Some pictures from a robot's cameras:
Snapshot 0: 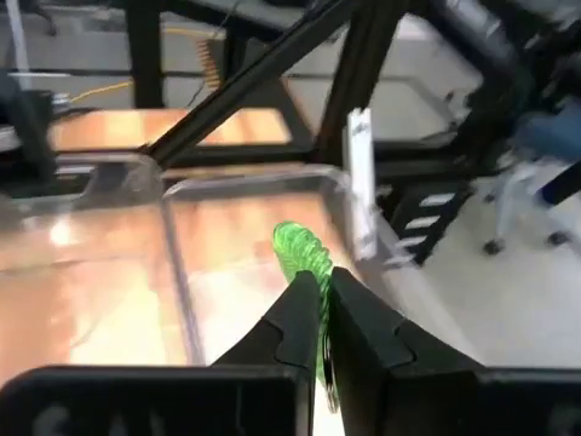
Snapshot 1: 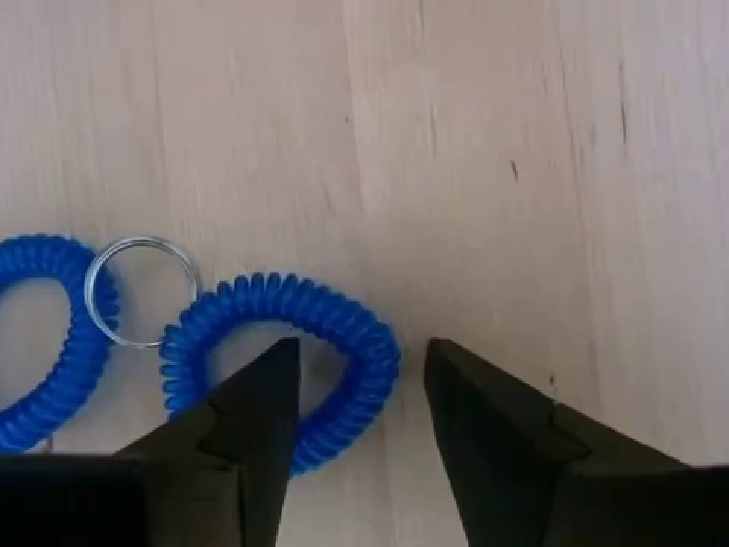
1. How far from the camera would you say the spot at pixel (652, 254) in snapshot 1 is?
10.0cm
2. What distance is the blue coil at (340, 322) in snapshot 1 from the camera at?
9.2cm
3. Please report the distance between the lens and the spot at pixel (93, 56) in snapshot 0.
218.1cm
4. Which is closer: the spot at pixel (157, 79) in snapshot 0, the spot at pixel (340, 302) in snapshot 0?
the spot at pixel (340, 302) in snapshot 0
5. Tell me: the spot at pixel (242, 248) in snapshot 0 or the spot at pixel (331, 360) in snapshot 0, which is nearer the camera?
the spot at pixel (331, 360) in snapshot 0
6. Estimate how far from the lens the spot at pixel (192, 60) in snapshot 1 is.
10.4cm
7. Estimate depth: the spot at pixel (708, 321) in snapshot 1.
9.9cm
